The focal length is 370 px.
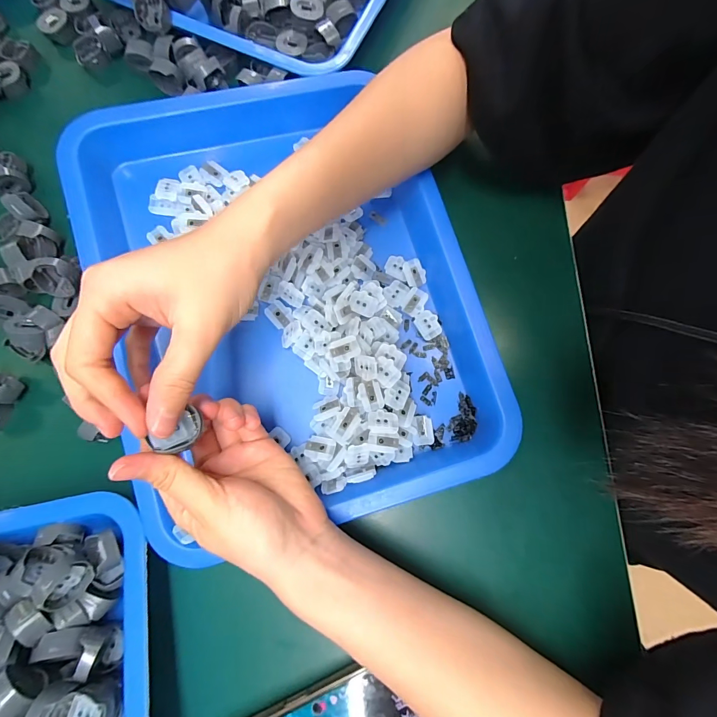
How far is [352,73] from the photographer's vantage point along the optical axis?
299 millimetres

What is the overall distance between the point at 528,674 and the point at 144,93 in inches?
20.98

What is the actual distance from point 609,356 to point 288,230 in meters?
0.231

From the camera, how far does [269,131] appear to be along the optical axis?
30.8 cm

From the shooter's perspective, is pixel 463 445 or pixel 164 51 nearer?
pixel 463 445

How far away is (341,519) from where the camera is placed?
242mm

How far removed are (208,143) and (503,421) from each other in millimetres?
314

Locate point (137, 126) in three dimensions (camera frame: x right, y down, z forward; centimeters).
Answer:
(-16.4, -17.3, 27.5)

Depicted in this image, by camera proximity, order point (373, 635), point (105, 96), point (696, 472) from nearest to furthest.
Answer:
point (696, 472) < point (373, 635) < point (105, 96)

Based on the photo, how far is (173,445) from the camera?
189 mm

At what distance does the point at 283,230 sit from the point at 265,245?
15mm

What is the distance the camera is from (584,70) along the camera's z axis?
0.197 meters

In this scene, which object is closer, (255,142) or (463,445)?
(463,445)

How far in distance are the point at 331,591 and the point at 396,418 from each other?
0.112 meters

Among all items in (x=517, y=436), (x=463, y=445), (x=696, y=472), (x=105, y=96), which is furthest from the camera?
(x=105, y=96)

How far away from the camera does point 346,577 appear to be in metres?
0.207

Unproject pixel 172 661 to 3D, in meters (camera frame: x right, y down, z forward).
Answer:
(-0.133, 0.216, 0.263)

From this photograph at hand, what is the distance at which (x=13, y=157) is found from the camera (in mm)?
312

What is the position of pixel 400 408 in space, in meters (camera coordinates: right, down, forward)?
(0.030, 0.036, 0.267)

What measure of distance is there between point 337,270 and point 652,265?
19.7cm

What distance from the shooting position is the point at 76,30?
0.347m

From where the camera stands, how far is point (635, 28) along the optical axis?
17.5 cm

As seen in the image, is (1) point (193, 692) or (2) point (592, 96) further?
(1) point (193, 692)
